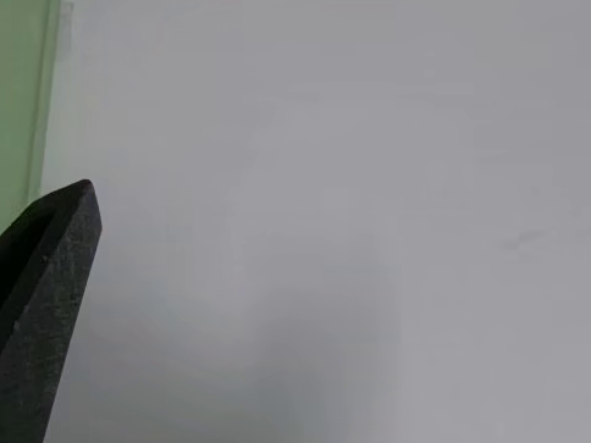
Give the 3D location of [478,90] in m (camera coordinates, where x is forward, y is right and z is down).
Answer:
(0.351, 0.082, -0.058)

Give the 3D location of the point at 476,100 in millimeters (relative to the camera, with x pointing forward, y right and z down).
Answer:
(349, 81, -53)

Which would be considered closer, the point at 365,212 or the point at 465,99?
the point at 365,212

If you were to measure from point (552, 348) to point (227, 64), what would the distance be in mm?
182

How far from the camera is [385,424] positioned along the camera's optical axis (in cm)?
28.9

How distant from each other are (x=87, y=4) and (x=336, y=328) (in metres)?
0.186

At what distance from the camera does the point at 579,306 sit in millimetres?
311

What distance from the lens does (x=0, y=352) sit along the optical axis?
0.276 ft

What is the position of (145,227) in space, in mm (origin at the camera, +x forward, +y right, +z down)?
(318, -59, 3)

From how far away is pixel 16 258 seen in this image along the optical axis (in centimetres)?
10.1

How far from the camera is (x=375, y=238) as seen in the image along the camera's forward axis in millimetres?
320

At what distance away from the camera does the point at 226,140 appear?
33.6cm

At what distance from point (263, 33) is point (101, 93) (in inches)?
2.99

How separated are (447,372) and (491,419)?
2.3 centimetres

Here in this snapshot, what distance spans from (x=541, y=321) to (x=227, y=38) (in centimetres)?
18.2

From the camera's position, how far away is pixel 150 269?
311 mm

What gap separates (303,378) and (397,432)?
40mm

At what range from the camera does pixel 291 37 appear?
0.359 metres

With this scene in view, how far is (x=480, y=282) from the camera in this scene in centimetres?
31.4
